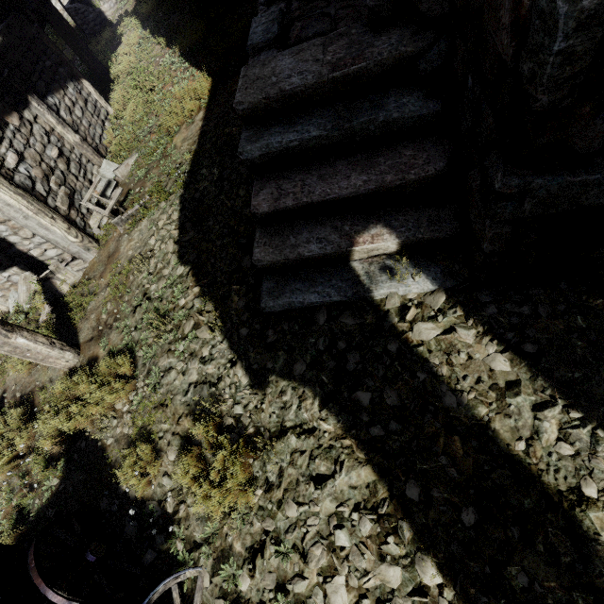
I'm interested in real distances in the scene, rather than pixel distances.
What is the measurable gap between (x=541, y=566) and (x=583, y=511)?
20.1 inches

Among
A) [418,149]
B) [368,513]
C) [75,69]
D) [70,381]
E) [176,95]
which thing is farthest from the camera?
[75,69]

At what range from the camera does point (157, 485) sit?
11.8 ft

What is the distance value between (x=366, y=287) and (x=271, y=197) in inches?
62.2

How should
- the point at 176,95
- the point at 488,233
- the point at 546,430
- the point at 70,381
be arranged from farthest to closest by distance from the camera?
1. the point at 176,95
2. the point at 70,381
3. the point at 546,430
4. the point at 488,233

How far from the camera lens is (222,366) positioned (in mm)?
3936

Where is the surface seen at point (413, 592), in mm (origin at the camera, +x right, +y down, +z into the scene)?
(898, 2331, 2426)

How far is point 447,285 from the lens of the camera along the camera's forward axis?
3.16 metres

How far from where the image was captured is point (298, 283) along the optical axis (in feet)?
12.4

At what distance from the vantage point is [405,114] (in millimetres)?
3117

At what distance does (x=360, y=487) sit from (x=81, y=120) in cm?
946

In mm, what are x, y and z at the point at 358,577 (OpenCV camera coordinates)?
(487, 2388, 2621)

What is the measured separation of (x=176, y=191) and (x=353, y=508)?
5.80 m

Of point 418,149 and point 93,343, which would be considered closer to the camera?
point 418,149

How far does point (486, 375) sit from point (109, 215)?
22.3ft

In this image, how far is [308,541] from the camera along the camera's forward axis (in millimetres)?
2861

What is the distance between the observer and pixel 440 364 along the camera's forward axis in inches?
115

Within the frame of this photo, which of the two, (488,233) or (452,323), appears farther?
(452,323)

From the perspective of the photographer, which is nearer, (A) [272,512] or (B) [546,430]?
(B) [546,430]

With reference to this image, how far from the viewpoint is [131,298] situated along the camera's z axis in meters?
5.18

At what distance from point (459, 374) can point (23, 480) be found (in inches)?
243

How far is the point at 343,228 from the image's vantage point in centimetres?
351

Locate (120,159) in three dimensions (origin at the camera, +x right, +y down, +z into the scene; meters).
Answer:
(-4.30, -3.36, 7.15)
